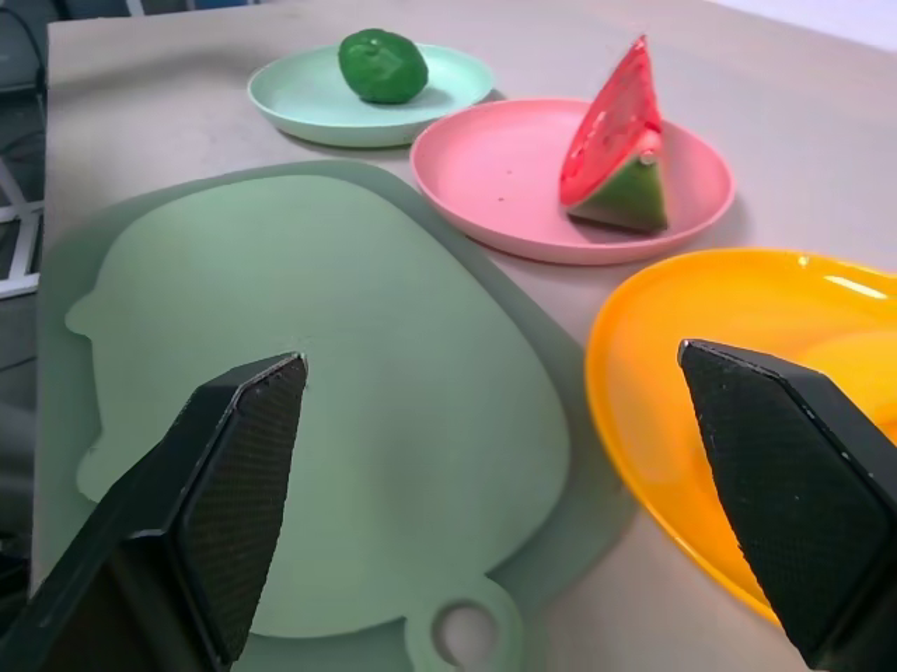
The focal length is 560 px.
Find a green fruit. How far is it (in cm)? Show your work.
Location: (381, 63)
Edges: (339, 66), (426, 66)
Span in the image = 426 - 339 = 87 px
Actual span ≈ 6.8 cm
Depth = focal length * actual span / span in the image = 560 * 6.8 / 87 = 43.8 cm
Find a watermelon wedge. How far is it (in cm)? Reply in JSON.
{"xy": [611, 185], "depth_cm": 26.4}
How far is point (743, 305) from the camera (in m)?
0.259
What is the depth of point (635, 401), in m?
0.216
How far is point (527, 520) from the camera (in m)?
0.186
